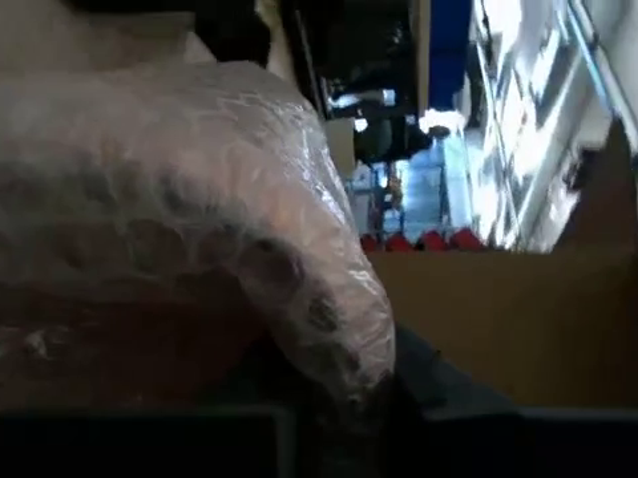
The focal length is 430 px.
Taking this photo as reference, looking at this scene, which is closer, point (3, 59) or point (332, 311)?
point (332, 311)

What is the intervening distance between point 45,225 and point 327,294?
0.045 m

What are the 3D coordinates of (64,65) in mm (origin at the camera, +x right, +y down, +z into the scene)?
(-108, -74, 173)

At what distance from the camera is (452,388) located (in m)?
0.063

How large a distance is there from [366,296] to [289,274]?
0.045 ft

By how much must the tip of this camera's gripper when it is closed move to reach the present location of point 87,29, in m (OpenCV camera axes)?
(-0.107, -0.115, 0.079)

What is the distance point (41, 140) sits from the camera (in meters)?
0.062

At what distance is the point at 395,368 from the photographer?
70mm

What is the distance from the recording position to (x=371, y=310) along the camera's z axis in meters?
0.070

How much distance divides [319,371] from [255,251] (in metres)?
0.021

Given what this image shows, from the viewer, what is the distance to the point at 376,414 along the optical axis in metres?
0.069

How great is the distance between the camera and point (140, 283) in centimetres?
6.8

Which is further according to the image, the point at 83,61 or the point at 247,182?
the point at 83,61

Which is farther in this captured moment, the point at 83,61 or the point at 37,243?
the point at 83,61

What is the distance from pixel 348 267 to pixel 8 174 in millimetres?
54

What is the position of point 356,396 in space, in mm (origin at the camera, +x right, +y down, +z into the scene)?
(6, 25, 69)

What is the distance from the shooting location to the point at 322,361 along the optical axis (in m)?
0.067

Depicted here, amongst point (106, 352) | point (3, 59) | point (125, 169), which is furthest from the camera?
point (3, 59)

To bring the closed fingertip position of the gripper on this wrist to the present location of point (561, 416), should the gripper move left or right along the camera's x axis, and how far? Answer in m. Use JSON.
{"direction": "right", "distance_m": 0.019}

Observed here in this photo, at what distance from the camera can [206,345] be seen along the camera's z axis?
0.084 m

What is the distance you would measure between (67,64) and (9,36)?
0.097 feet

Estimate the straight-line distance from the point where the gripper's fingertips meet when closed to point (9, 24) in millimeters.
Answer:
153

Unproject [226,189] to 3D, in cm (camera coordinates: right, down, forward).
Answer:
(-1.4, -0.7, 6.3)

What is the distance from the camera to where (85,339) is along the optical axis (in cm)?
8.4

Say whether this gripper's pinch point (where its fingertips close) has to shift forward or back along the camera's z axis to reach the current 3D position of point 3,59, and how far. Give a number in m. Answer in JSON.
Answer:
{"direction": "forward", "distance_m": 0.033}

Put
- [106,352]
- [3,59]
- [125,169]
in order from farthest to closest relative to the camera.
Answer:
[3,59], [106,352], [125,169]
